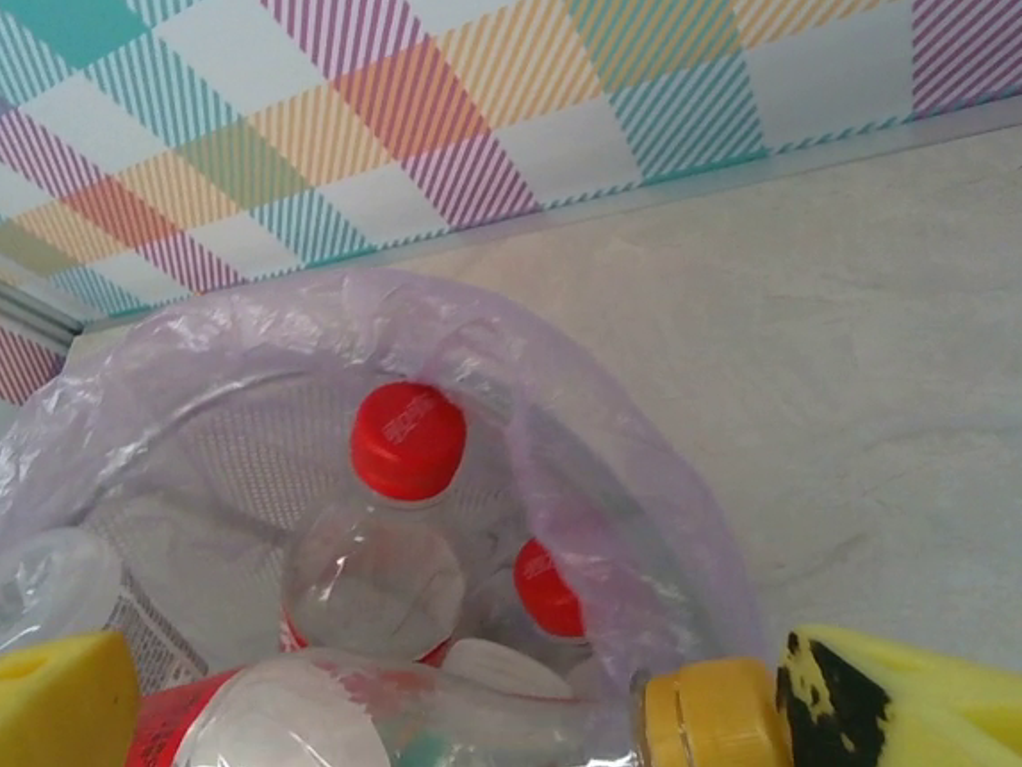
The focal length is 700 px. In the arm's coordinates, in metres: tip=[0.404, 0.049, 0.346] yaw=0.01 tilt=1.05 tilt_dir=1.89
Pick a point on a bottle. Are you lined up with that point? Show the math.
Bottle: pixel (373, 573)
Going straight down, the gripper lands at: (767, 755)
Offset right in the picture ~ -0.081 m
Offset up in the picture ~ 0.048 m
Picture right, in the arm's axes = (cos(yaw), sin(yaw)) = (cos(0.01), sin(0.01)) = (1.000, 0.010)
Picture up, in the arm's axes = (-sin(yaw), cos(yaw)) = (-0.010, 1.000)
Move = offset right * picture right + offset up * picture up = -0.081 * (1.000, 0.010) + 0.048 * (-0.010, 1.000) = (-0.081, 0.047) m
New position = tip + move = (0.404, 0.049) + (-0.081, 0.047) = (0.323, 0.096) m
Distance to move = sqrt((-0.081)**2 + 0.047**2) = 0.094 m
Lined up (within 0.02 m)? 0.094 >= 0.02, so no
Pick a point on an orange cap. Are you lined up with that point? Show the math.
Orange cap: pixel (730, 739)
Going straight down, the gripper lands at: (767, 755)
Offset right in the picture ~ 0.031 m (as if seen from straight overhead; perspective puts the point's pixel left of the landing spot)
Offset up in the picture ~ -0.009 m (as if seen from straight overhead; perspective puts the point's pixel above the landing spot)
Picture right, in the arm's axes = (cos(yaw), sin(yaw)) = (cos(0.01), sin(0.01)) = (1.000, 0.010)
Picture up, in the arm's axes = (-sin(yaw), cos(yaw)) = (-0.010, 1.000)
Move = offset right * picture right + offset up * picture up = 0.031 * (1.000, 0.010) + (-0.009) * (-0.010, 1.000) = (0.031, -0.009) m
New position = tip + move = (0.404, 0.049) + (0.031, -0.009) = (0.435, 0.040) m
Distance to move = sqrt(0.031**2 + (-0.009)**2) = 0.032 m
Lined up (within 0.02 m)? 0.032 >= 0.02, so no
